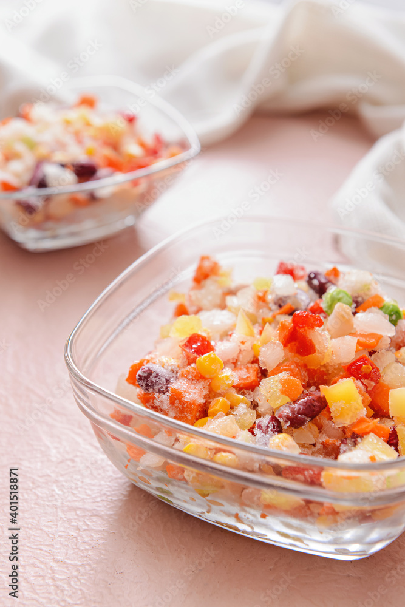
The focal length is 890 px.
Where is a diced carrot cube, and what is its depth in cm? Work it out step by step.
Position in the image: (188, 401)
Edge pixels: (181, 380), (195, 422)
Span in pixels = √((195 − 181)² + (422 − 380)²) = 44 px
True span ≈ 1.4 cm
Depth = focal length × true span ÷ span in pixels = 890 × 1.4 ÷ 44 = 28.3 cm
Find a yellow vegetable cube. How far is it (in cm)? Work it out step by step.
Position in the image: (347, 481)
Edge pixels: (320, 478), (373, 485)
Span in pixels = √((373 − 320)² + (485 − 478)²) = 53 px
True span ≈ 1.4 cm
Depth = focal length × true span ÷ span in pixels = 890 × 1.4 ÷ 53 = 23.5 cm
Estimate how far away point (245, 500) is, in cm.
25.5
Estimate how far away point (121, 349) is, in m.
0.331
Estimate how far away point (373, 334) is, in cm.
28.6
